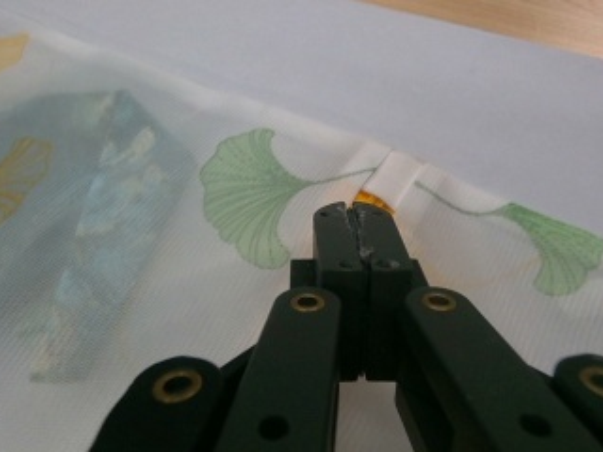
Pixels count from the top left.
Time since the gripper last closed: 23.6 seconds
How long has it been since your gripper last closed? It has been 23.6 seconds since my gripper last closed.
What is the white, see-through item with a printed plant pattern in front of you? A sheer mesh fabric bag
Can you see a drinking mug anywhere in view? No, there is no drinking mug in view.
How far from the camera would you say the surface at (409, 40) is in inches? 6.7 in
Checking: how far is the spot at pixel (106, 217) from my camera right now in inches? 5.6 in
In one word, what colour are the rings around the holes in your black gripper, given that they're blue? Brass
